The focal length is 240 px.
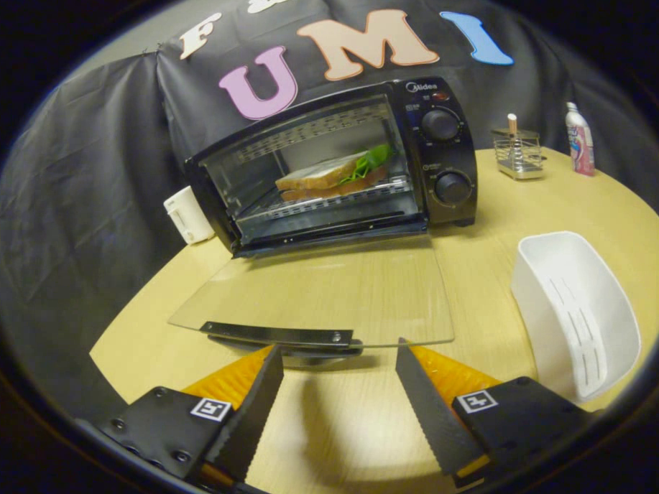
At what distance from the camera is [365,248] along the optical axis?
28.2cm

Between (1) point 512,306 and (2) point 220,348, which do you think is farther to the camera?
(2) point 220,348

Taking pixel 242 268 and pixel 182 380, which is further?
pixel 242 268

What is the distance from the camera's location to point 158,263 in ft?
2.363

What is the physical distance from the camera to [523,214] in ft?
0.787

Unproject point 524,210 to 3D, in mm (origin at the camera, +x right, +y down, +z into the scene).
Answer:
(276, -65, 245)

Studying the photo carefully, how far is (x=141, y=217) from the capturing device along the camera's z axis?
2.177 feet

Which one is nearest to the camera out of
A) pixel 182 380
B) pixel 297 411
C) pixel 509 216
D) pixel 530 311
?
pixel 530 311

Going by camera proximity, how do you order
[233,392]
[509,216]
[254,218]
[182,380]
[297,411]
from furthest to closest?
[254,218]
[509,216]
[182,380]
[297,411]
[233,392]

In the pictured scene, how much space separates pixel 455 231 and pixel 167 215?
3.164 feet

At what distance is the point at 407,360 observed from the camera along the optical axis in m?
0.118

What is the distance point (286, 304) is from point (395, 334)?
0.123m

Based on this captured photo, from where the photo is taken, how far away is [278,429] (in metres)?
0.122

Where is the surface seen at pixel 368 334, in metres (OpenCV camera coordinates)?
(0.031, 0.082, 0.179)

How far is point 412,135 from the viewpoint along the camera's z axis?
193 millimetres

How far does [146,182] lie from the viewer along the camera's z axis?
2.211 feet

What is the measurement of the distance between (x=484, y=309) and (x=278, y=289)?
0.219 metres

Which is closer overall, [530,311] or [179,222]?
[530,311]

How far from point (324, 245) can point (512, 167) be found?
0.380 m

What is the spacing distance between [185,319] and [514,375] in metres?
0.373

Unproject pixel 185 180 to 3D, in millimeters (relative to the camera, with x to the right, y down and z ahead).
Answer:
(-640, -342, 863)

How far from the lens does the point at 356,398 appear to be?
13.3 cm
